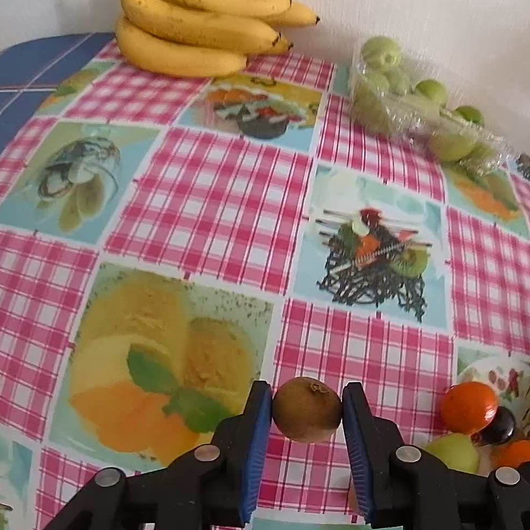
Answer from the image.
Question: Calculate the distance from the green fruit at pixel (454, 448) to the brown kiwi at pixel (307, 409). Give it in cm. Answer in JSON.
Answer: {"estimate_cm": 10.5}

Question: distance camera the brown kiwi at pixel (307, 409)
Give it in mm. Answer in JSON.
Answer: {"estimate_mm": 111}

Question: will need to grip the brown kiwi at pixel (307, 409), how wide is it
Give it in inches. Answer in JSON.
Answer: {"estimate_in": 1.0}

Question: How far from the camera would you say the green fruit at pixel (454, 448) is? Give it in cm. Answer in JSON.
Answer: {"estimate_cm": 15.9}

